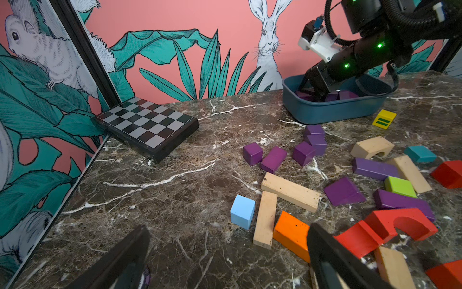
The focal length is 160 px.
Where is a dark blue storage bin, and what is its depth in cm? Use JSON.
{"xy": [310, 112], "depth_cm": 38.2}
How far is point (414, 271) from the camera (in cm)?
19.4
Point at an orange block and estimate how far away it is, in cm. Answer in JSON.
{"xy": [291, 229], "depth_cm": 20.9}
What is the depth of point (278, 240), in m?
0.22
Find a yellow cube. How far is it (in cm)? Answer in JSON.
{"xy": [385, 116], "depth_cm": 37.0}
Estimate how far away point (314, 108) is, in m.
0.37
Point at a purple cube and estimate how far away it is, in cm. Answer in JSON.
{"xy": [252, 152], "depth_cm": 31.7}
